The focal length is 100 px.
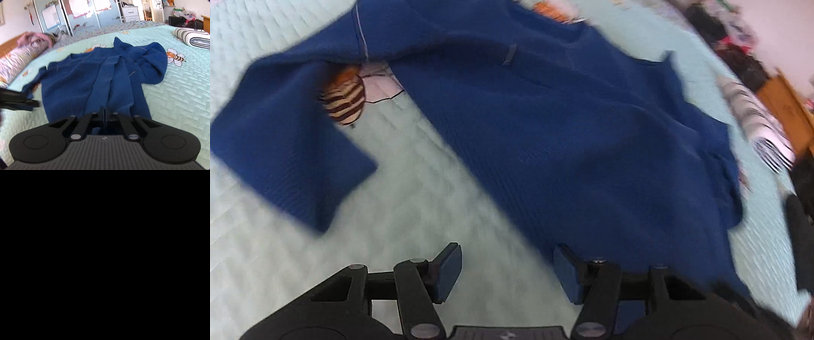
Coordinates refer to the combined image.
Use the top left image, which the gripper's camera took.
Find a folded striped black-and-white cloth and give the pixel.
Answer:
(194, 37)

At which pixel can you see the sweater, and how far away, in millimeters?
(81, 81), 225 millimeters

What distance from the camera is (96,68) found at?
0.246m

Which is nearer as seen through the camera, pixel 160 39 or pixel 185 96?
pixel 185 96

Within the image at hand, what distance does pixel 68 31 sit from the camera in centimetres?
203.0

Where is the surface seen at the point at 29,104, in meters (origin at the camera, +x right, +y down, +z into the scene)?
(-0.171, 0.043, 0.169)

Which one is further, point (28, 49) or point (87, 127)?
point (28, 49)

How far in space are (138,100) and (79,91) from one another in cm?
12.0

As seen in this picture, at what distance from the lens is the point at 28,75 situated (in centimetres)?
53.9

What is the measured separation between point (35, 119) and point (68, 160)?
0.247 meters

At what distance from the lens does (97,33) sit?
3.127 feet

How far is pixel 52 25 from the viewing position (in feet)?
6.086

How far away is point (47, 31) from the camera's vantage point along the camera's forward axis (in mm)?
1925

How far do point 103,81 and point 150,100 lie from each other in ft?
0.342

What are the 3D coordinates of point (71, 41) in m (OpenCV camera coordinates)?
(-0.389, -0.500, 0.991)

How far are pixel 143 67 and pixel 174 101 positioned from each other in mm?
122

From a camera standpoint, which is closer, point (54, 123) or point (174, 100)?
point (54, 123)

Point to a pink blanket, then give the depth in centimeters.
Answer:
(33, 38), 87.9 centimeters

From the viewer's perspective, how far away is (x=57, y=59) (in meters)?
0.569

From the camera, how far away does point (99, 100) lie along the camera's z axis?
0.547 feet
